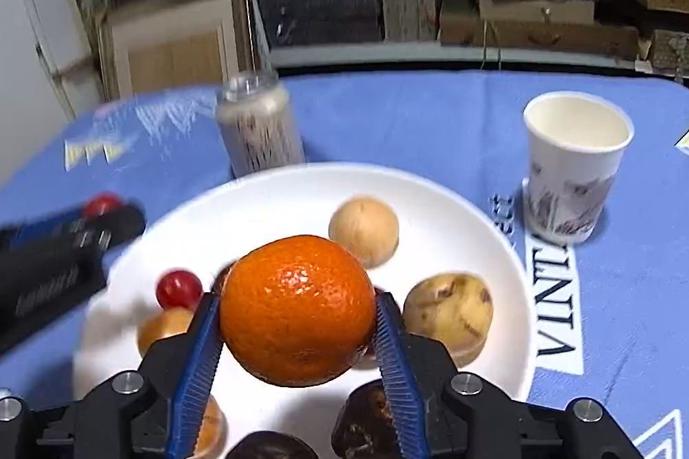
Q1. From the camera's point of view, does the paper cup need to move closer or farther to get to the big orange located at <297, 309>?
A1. closer

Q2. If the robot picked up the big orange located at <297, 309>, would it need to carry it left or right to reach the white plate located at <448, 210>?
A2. right

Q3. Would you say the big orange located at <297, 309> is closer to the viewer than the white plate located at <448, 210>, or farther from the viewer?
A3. closer

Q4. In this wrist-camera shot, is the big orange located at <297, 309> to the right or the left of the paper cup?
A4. left

